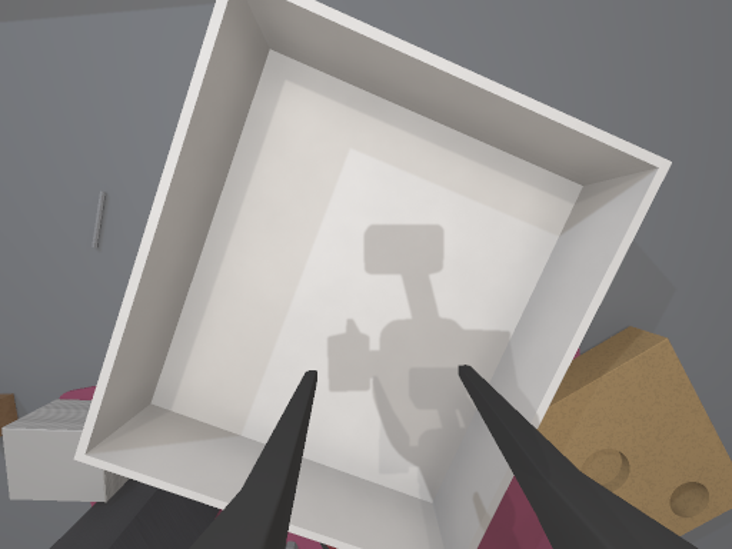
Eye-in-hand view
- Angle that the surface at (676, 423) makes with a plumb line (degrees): 90
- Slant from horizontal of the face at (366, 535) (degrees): 90
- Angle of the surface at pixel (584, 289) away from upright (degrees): 0
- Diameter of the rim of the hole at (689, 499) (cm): 4
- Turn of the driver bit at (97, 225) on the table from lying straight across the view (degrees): 75
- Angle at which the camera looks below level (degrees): 83
